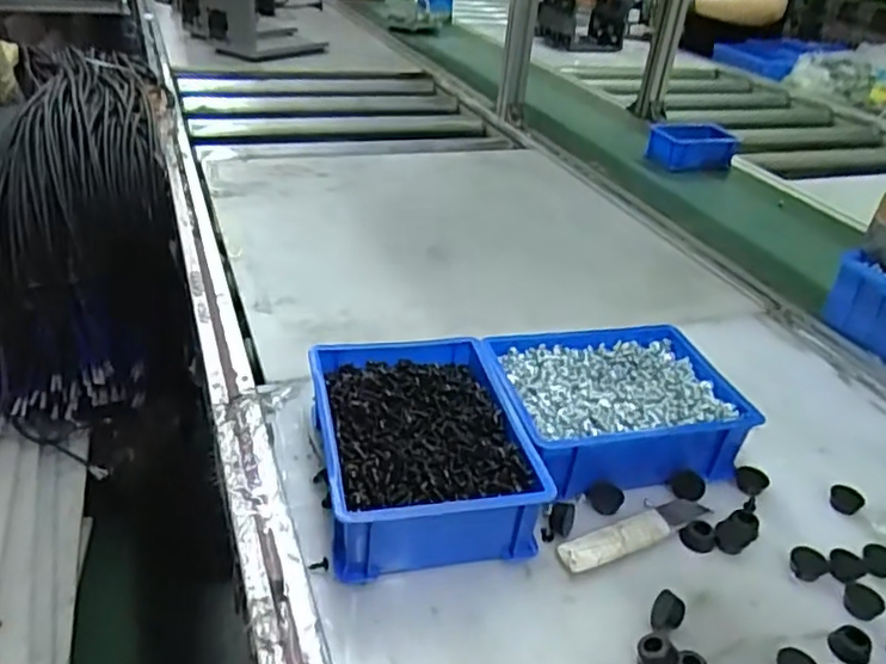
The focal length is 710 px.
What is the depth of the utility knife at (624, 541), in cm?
52.4
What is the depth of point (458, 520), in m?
0.506
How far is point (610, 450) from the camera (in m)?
0.570
